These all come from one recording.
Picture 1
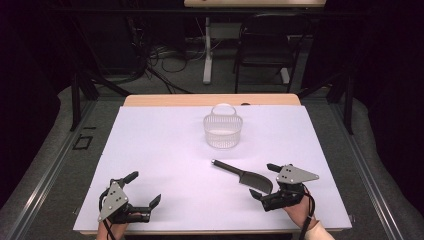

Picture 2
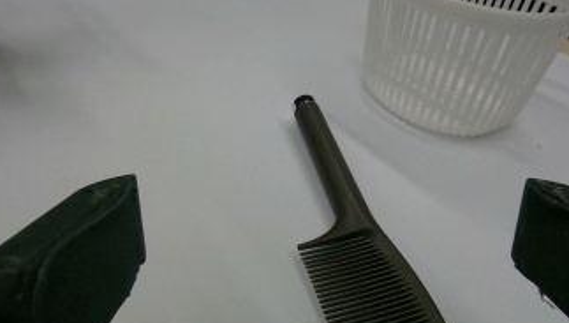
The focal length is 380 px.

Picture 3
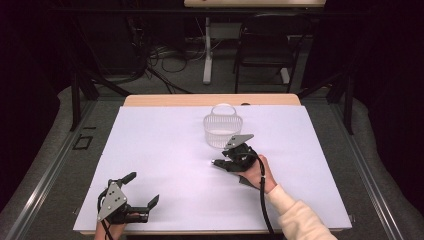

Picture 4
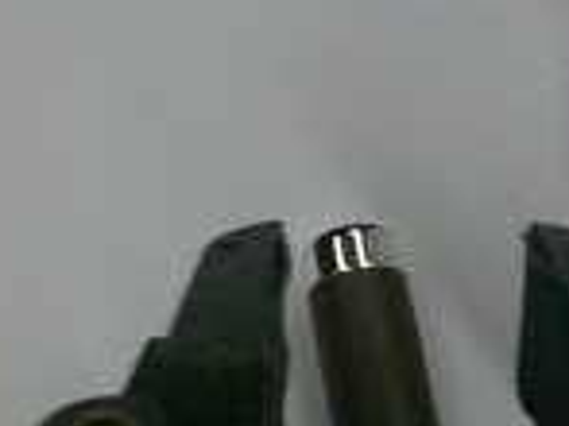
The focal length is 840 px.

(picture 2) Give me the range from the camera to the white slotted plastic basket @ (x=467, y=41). I'd estimate 22.1 cm.
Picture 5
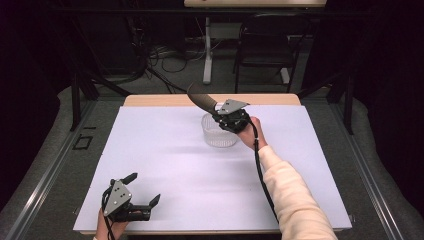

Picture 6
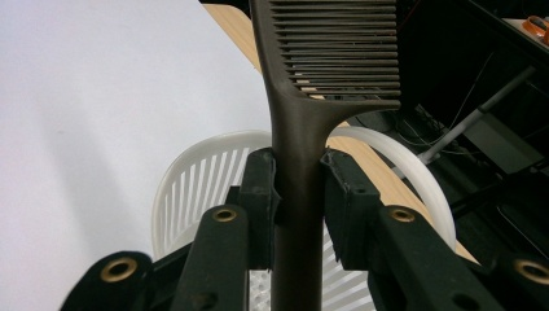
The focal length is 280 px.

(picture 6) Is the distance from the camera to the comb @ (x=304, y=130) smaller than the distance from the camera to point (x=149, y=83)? Yes.
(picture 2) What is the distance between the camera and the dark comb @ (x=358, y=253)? Approximately 19.0 cm.
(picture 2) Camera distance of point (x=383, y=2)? Close to 25.9 cm.
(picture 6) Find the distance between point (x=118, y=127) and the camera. The depth is 24.4 cm.
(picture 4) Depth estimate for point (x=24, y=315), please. About 17.0 cm from the camera.
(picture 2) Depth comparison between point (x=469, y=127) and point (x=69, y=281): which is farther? I'd go with point (x=469, y=127).
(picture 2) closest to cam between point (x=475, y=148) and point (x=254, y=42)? The nearer one is point (x=475, y=148).
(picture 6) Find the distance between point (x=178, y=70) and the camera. Depth: 31.8 cm.
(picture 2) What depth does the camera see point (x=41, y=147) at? About 26.2 cm.
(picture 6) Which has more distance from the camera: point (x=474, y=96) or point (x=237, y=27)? Point (x=474, y=96) lies farther out.
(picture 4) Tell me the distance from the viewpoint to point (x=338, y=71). Approximately 20.0 cm.
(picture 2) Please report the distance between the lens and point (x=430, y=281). I'd estimate 19.2 cm.
